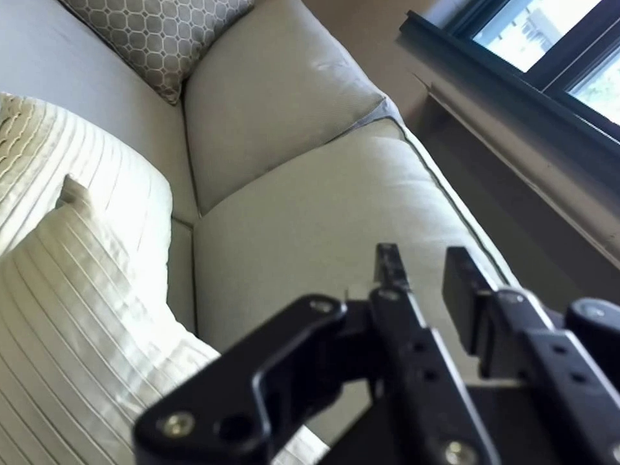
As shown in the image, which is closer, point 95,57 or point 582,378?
point 582,378

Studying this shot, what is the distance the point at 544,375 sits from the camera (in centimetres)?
8.8

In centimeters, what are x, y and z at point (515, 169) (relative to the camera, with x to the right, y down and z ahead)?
(44.9, -13.8, 101.9)

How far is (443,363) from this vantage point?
9.1 centimetres

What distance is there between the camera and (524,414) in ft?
0.282

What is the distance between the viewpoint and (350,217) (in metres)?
0.708

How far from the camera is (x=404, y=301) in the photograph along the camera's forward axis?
0.406 feet

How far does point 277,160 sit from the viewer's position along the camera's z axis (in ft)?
3.305

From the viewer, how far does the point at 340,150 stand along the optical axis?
871 millimetres

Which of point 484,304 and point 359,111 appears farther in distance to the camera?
point 359,111

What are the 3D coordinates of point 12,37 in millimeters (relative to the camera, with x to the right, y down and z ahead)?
(-618, -407, 1015)

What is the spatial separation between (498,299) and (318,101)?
0.911m

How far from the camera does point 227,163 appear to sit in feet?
3.572

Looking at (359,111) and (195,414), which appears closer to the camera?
(195,414)

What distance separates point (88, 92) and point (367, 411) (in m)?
1.172

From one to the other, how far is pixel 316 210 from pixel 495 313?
2.087ft

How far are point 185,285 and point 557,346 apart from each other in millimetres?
788

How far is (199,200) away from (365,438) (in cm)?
107.1

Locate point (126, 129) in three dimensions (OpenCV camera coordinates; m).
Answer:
(-0.416, -0.235, 1.098)

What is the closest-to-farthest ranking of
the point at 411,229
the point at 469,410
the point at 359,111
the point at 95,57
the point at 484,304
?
the point at 469,410
the point at 484,304
the point at 411,229
the point at 359,111
the point at 95,57

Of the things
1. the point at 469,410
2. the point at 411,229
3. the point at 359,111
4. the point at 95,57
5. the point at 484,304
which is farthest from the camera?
the point at 95,57

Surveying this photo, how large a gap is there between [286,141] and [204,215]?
250 millimetres

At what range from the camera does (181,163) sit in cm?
117.5
